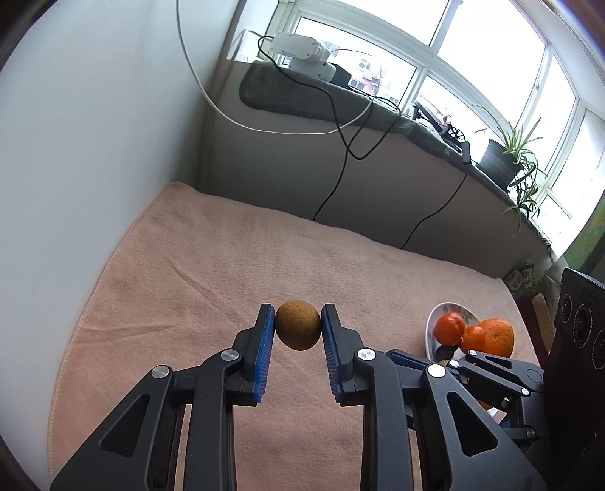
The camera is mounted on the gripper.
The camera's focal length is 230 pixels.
1. Camera distance of the surface at (225, 224)?
a: 521 millimeters b: 147 millimeters c: 277 millimeters
c
2. I need to know: is the surface at (195, 210) over 600 millimeters from the camera?
a: No b: Yes
a
3. Is the surface at (325, 322) set back farther from the camera than the surface at (156, 350)?
a: No b: Yes
a
4. in the picture how much farther away the surface at (333, 55) is than the surface at (405, 212)
a: 1201 millimeters b: 342 millimeters c: 641 millimeters d: 183 millimeters
b
5. Estimate depth: the surface at (332, 204).
a: 1298 millimeters b: 465 millimeters c: 278 millimeters d: 777 millimeters
b
6. Estimate the distance that separates the surface at (325, 322) and the surface at (156, 350).
a: 69 millimeters b: 142 millimeters
b
7. need distance the surface at (405, 212) to the surface at (195, 210)
a: 717 millimeters b: 424 millimeters
b
8. Estimate, in the real 3D scene, the distance from the surface at (225, 224) to the surface at (332, 204).
a: 1007 millimeters b: 636 millimeters c: 402 millimeters d: 254 millimeters
d
